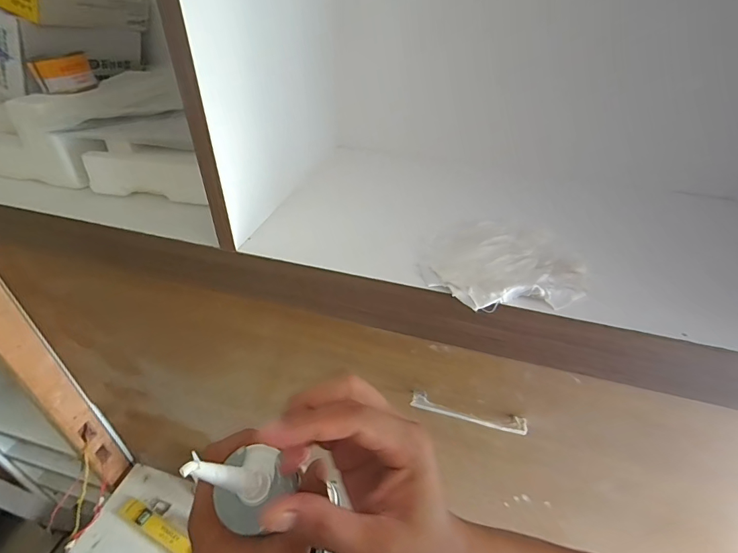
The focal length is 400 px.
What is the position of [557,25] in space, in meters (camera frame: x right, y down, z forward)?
(0.224, -0.300, 0.471)

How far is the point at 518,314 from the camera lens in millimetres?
426

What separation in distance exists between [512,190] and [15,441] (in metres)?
1.831

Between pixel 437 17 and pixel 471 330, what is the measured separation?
1.564ft

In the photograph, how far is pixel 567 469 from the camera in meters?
0.714

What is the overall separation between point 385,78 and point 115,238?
500 mm

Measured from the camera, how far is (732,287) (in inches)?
18.10

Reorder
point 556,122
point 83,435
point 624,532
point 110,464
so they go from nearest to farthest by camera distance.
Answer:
point 556,122 → point 624,532 → point 83,435 → point 110,464

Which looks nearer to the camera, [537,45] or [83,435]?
[537,45]

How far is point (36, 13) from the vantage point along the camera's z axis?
53.0 cm

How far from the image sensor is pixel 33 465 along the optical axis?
4.864 ft

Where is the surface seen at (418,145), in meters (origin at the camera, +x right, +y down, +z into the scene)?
(0.091, -0.243, 0.731)

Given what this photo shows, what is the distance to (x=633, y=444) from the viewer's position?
636 mm

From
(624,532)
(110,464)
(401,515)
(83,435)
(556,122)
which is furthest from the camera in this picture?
(110,464)

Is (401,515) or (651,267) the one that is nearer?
(401,515)

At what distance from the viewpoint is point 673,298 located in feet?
1.804

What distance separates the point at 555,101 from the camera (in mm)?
519

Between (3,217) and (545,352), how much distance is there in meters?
0.769

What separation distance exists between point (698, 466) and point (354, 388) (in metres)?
0.697

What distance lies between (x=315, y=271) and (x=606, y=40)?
0.395 meters

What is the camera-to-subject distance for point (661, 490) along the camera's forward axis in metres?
0.683

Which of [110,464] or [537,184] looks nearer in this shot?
[537,184]

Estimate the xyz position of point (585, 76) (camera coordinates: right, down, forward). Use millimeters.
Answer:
(250, -231, 455)
